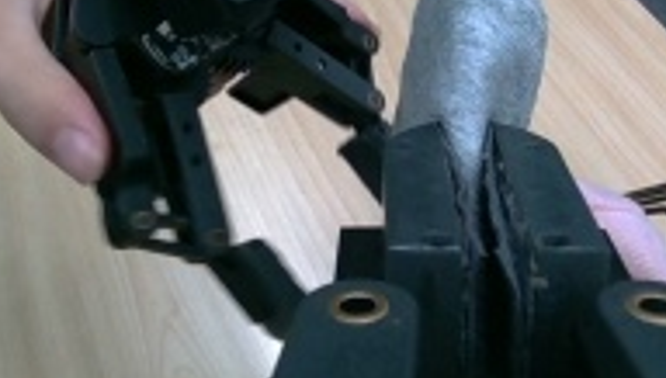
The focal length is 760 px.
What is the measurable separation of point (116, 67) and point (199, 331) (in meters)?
0.259

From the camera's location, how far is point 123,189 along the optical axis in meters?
0.218

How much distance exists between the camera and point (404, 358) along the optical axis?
0.210 feet

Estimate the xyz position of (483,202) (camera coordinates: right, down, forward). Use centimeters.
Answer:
(2.0, 0.2, 9.9)

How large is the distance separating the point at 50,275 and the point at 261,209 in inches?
5.15

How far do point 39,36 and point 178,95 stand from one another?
4.3 centimetres

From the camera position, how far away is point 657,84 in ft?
1.938

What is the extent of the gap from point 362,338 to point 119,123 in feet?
0.541

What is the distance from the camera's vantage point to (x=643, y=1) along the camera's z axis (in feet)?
5.178

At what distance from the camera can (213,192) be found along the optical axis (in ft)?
0.745

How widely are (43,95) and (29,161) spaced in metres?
0.320

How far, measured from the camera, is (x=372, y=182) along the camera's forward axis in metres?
0.284

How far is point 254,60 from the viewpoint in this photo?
0.247 meters

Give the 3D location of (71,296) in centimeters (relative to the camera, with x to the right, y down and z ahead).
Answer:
(-15.1, 6.2, 45.9)

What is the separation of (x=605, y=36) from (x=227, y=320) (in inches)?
15.59

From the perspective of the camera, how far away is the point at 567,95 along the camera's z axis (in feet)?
1.895

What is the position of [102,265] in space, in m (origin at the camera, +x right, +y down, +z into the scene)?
(-0.137, 0.045, 0.472)

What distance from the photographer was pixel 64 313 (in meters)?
0.453
